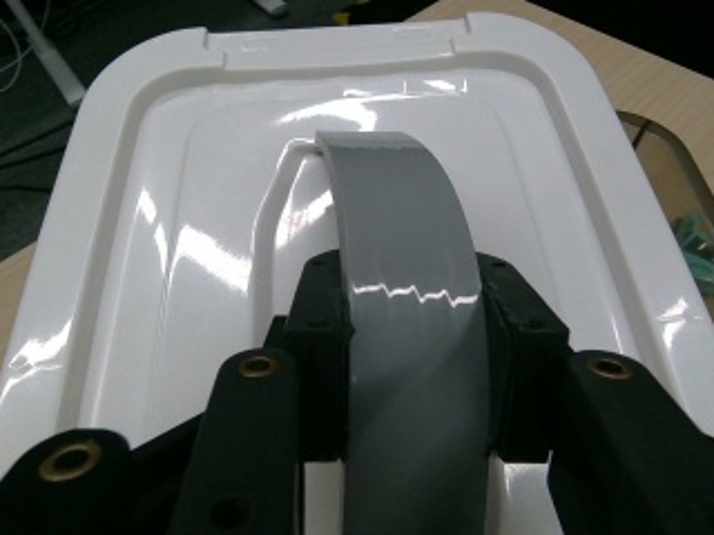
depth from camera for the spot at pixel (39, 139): Roughly 1.49 metres.
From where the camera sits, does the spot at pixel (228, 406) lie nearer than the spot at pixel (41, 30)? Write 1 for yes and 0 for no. 1
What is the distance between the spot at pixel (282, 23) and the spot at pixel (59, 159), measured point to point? Roughly 0.90 metres.
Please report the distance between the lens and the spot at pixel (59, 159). Roughly 1.43 metres.
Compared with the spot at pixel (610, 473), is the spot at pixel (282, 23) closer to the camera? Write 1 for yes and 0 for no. 0
